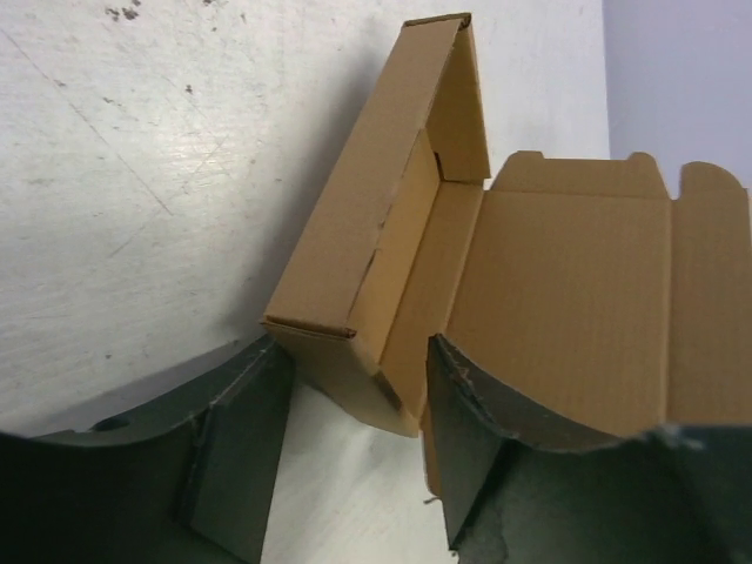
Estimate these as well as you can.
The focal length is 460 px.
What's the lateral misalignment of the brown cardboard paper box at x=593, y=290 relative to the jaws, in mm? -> 90 right
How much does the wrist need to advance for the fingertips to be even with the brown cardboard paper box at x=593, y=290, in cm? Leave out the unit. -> 3.3
